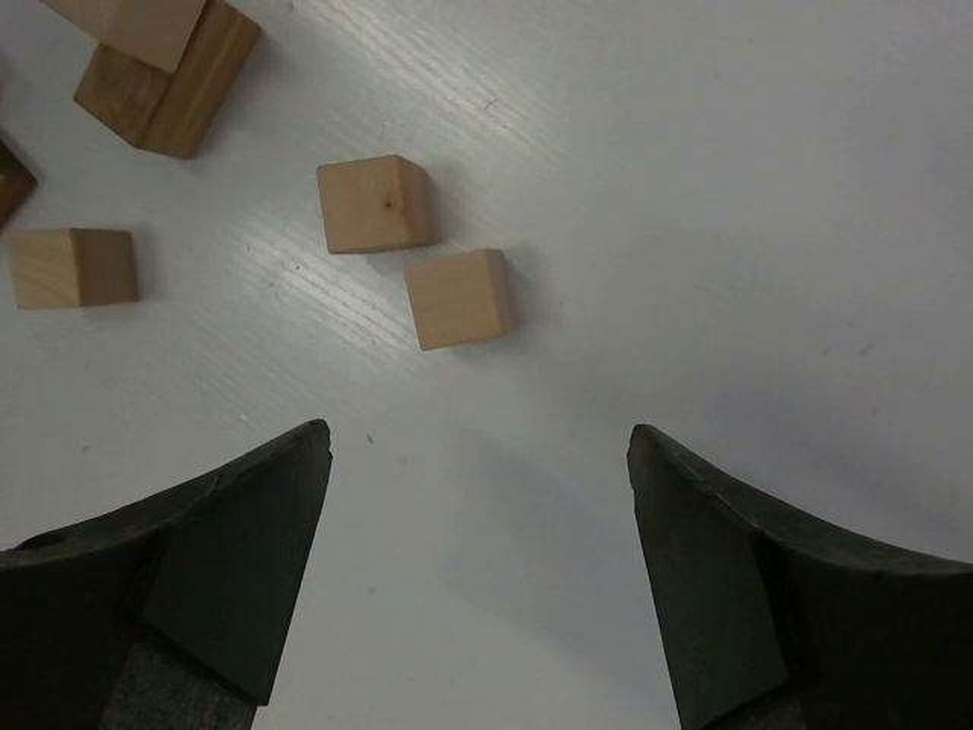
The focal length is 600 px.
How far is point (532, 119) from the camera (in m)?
0.214
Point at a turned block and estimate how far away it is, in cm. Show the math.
Position in the image: (373, 198)
Opposite edges: (323, 212), (427, 198)
Size in pixels = √((427 − 323)² + (212 − 198)²) = 105 px
Real size ≈ 3.7 cm
Distance from the camera = focal length × real size ÷ size in pixels = 600 × 3.7 ÷ 105 = 21.1 cm
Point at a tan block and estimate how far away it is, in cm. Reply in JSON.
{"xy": [149, 31], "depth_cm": 18.4}
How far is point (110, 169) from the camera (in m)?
0.245
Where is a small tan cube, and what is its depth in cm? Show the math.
Position in the image: (458, 292)
Opposite edges: (452, 256), (468, 341)
Size in pixels = √((468 − 452)² + (341 − 256)²) = 86 px
Real size ≈ 2.9 cm
Distance from the camera = focal length × real size ÷ size in pixels = 600 × 2.9 ÷ 86 = 20.2 cm
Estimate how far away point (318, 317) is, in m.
0.241
